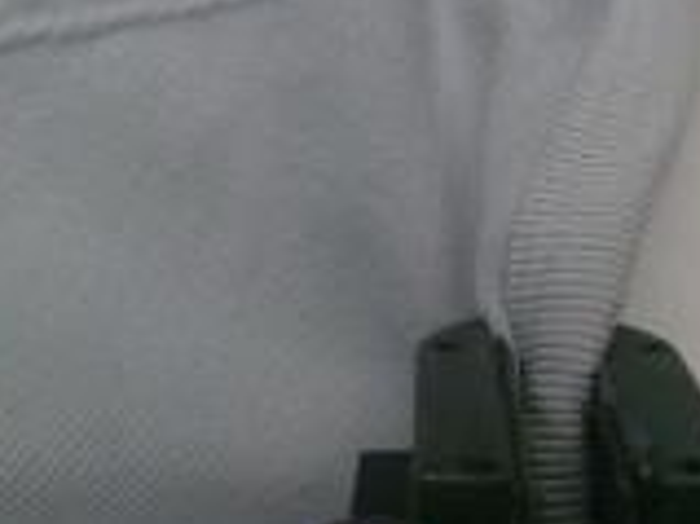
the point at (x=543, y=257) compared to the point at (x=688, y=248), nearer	The point at (x=543, y=257)
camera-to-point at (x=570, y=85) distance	12.8 centimeters
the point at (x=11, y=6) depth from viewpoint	15.4 centimeters
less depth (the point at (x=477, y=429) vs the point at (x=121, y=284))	The point at (x=477, y=429)
